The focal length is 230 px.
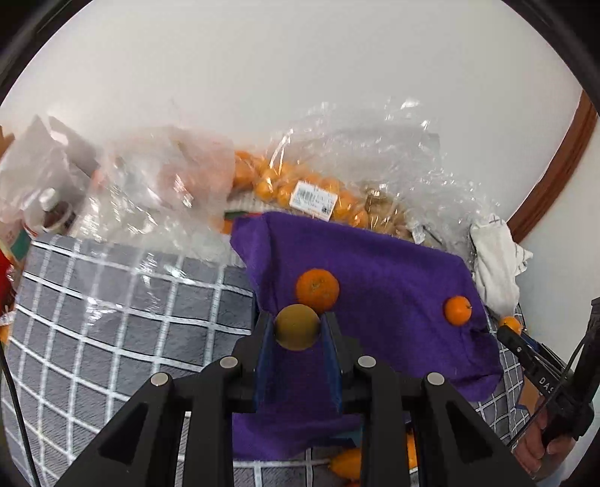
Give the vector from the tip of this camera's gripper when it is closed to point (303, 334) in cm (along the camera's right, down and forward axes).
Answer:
(0.4, 0.6, -1.1)

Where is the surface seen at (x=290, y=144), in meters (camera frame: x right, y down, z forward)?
(-0.007, -0.158, 0.288)

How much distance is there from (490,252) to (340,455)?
0.427 m

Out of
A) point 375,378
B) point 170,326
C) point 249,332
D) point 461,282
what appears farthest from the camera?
point 461,282

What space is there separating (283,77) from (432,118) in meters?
0.256

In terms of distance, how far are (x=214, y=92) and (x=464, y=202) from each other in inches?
18.66

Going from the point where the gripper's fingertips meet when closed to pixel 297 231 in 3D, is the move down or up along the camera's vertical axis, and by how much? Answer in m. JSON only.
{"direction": "up", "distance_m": 0.065}

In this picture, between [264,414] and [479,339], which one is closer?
[264,414]

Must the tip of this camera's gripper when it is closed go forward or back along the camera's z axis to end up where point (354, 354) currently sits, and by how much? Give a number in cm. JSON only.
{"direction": "back", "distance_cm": 4.6}

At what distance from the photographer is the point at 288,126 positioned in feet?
0.934

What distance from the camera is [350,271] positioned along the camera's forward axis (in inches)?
10.50

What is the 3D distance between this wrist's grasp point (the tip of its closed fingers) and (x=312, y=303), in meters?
0.075

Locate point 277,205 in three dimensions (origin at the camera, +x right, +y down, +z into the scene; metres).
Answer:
(-0.024, -0.073, 0.304)

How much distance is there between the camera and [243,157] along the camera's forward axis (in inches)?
12.04

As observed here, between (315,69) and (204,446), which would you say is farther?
(315,69)

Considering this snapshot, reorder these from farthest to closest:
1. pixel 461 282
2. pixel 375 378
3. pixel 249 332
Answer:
1. pixel 461 282
2. pixel 249 332
3. pixel 375 378

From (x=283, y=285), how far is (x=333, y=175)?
0.625 feet

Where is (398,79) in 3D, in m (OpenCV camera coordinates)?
(0.157, -0.274, 0.246)

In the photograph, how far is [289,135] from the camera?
0.933ft

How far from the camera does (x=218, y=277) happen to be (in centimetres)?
21.2

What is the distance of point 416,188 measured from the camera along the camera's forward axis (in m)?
0.334

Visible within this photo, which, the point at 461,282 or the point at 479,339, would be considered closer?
the point at 479,339

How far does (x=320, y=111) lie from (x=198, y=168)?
18.6 cm

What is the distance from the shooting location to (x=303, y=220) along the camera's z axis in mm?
248

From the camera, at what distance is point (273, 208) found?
306 mm

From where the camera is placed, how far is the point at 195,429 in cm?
4.6

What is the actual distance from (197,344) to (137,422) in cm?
12.8
